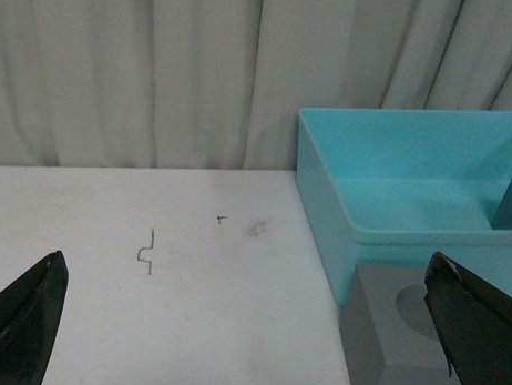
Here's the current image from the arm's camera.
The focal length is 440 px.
* **the gray cube near column 398, row 367 left-right relation to gripper:** Right.
* **the gray cube near column 398, row 367 ahead of fingertips along the approach axis:** 9.5 cm.
* **the gray cube near column 398, row 367 vertical alignment error from the gripper's centerline, hand camera:** Down 17.7 cm.
